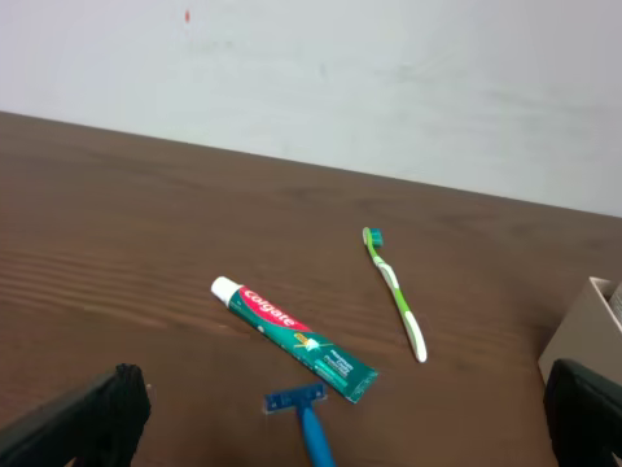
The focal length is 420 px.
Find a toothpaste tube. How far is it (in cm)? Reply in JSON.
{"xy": [349, 375], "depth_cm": 29.2}
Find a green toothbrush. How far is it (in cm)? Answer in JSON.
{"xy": [372, 235], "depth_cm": 45.3}
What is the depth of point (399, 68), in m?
0.538
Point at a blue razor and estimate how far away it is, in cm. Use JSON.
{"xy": [297, 397], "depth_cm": 28.0}
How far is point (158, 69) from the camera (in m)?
0.553
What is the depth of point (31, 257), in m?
0.354
